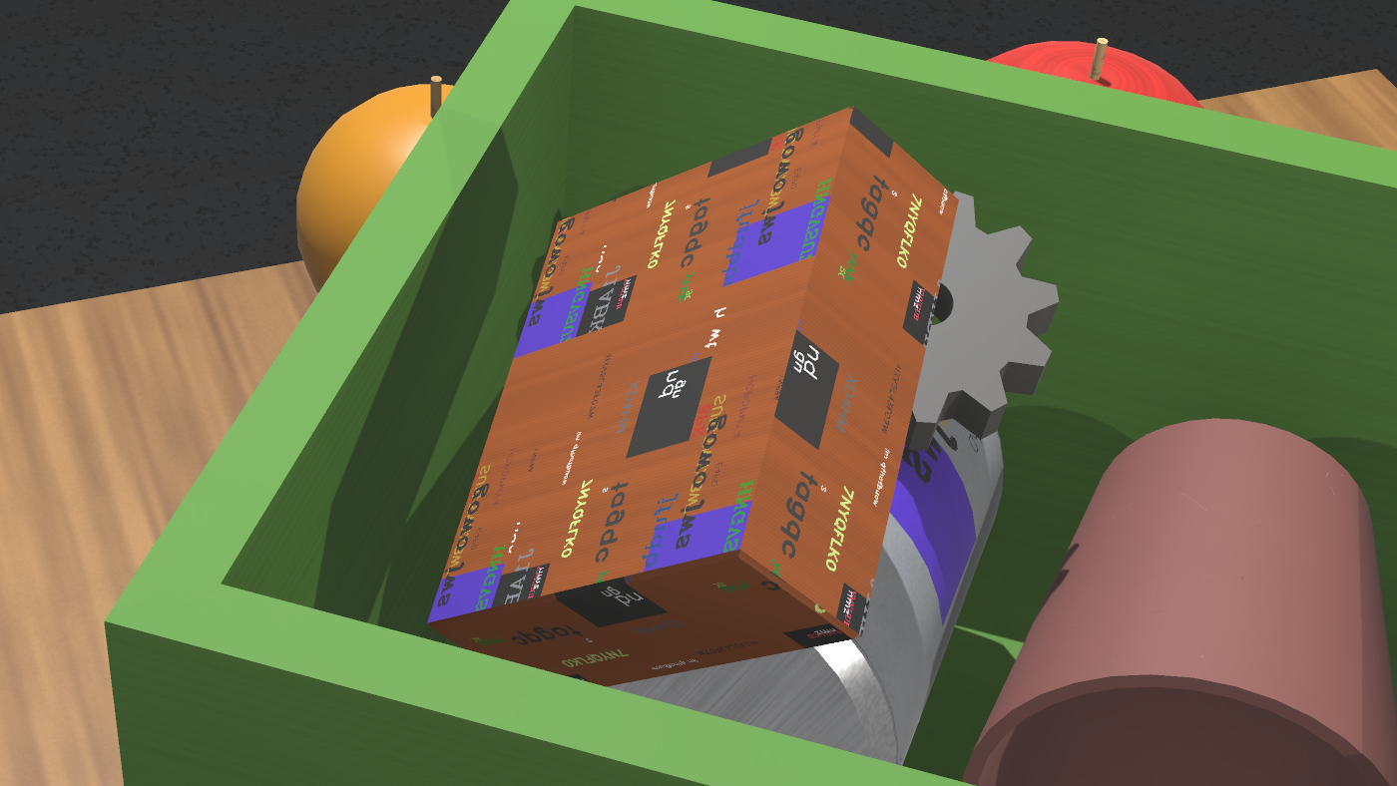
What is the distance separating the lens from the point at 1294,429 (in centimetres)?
50.9

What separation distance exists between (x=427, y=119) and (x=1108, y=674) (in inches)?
8.82

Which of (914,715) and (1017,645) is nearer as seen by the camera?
(914,715)

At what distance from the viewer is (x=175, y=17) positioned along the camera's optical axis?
7.313 feet

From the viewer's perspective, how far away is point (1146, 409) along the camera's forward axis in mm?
517

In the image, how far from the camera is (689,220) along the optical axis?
1.321 feet

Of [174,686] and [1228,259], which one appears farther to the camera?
[1228,259]

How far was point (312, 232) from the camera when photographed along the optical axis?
561 millimetres

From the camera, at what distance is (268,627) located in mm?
357

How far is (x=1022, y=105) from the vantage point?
0.478 meters

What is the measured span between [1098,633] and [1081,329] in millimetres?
95

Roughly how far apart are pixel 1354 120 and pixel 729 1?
1662mm

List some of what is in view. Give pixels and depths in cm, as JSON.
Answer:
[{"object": "box", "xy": [705, 415], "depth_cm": 36.9}]

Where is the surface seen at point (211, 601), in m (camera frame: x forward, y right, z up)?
(0.360, -0.073, -0.031)

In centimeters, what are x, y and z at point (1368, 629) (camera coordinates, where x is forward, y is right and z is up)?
(44.8, 12.5, -4.4)

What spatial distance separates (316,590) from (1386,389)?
22.7cm

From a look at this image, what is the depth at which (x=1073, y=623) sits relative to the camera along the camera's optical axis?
1.449 ft

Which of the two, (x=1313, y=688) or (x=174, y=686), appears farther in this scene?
(x=1313, y=688)
